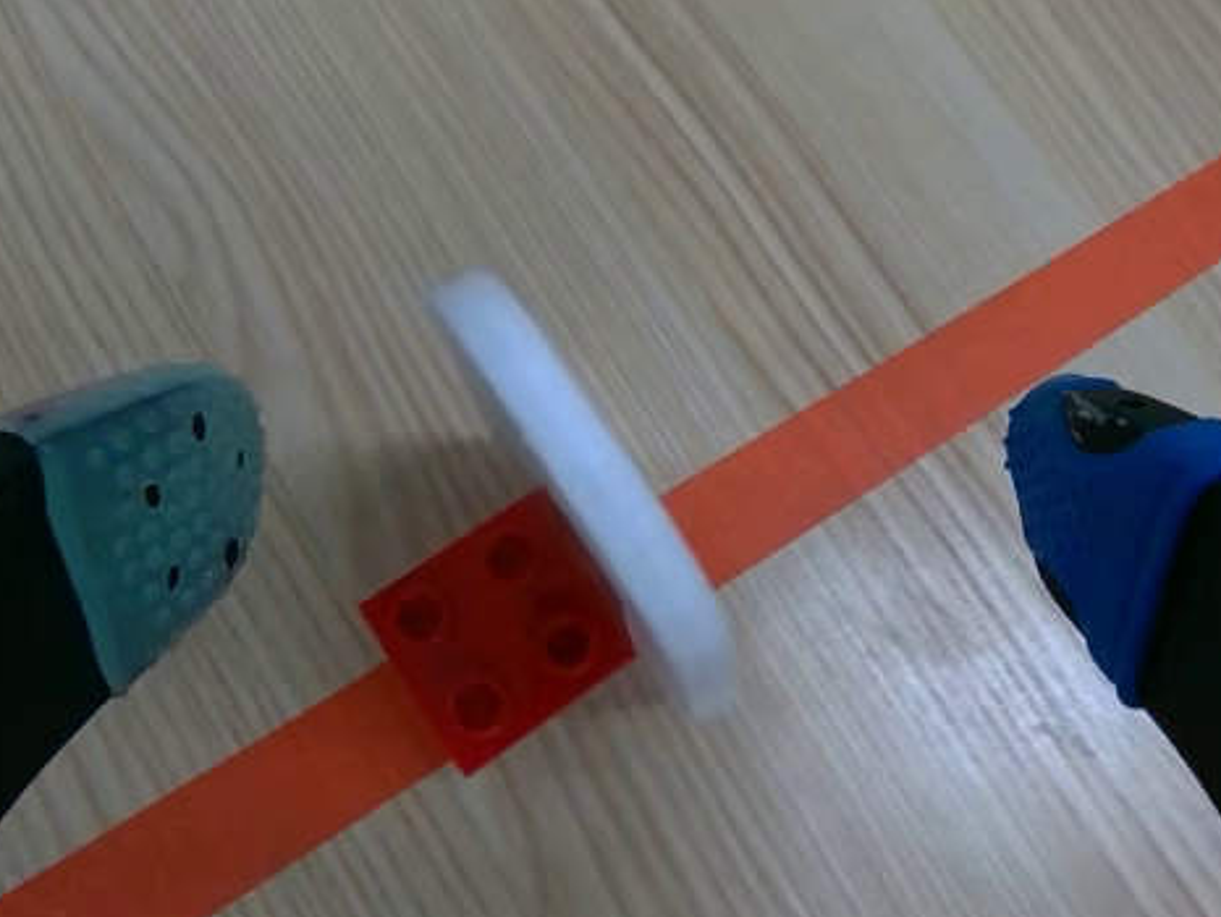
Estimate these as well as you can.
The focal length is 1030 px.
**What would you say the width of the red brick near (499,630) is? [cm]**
approximately 3.6cm

